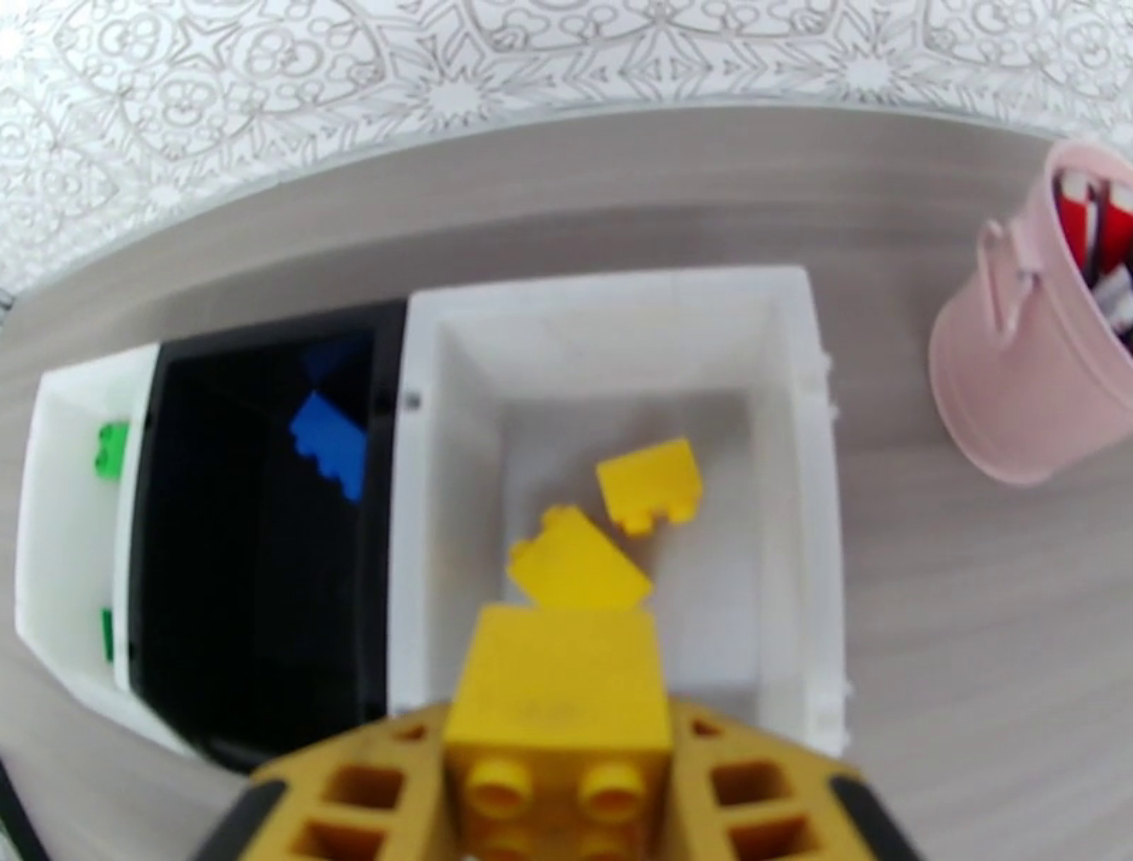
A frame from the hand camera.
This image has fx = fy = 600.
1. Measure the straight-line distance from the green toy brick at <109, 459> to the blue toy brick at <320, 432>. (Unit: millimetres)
159 mm
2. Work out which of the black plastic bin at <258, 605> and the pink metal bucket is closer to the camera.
the pink metal bucket
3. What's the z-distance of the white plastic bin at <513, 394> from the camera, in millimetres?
229 mm
